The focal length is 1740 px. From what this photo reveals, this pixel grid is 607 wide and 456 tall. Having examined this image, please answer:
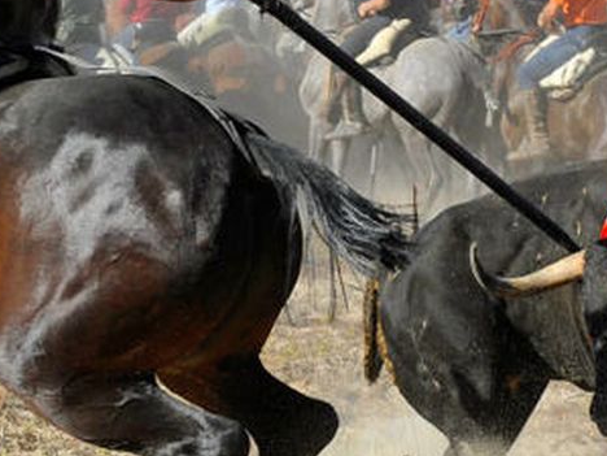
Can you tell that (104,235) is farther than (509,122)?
No

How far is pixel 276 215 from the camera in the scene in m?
4.83

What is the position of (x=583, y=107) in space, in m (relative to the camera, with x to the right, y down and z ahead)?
(2.20, -0.95, 13.76)

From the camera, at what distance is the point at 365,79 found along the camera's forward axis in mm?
5195

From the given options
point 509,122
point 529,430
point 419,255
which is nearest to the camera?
point 419,255

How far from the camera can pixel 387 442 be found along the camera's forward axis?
8056mm

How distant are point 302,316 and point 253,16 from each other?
1611 centimetres

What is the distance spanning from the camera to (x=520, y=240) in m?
6.53

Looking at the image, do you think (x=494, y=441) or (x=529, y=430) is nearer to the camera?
(x=494, y=441)

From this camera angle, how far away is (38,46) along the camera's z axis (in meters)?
5.05

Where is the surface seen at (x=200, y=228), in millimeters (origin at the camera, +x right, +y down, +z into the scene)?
(-269, 0, 4540)

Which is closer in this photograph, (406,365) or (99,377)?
(99,377)

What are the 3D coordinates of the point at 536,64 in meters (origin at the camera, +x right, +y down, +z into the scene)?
(1.89, -1.32, 14.14)

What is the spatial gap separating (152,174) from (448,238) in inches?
89.2

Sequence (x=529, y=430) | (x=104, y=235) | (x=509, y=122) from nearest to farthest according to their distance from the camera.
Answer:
(x=104, y=235) < (x=529, y=430) < (x=509, y=122)

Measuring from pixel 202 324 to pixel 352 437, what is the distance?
365 centimetres

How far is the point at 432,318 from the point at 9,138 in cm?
232

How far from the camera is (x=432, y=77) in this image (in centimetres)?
1499

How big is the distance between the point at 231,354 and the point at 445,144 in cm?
92

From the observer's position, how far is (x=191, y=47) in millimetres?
18614

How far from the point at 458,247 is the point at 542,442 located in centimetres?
198

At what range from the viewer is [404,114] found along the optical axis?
528cm

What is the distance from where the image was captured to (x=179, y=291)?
453 cm
